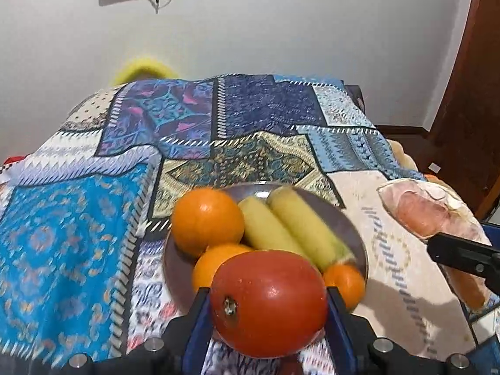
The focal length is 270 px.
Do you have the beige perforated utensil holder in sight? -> no
Where in the image do you see the red tomato, and how far from the camera (in millimeters)? Answer "absent" if you can't see it. -> 269,303, 95 mm
Give a pixel on a patchwork blanket, and its distance along the optical axis in millimeters. Answer "absent" if you can't see it. -> 50,227, 219 mm
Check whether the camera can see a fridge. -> no
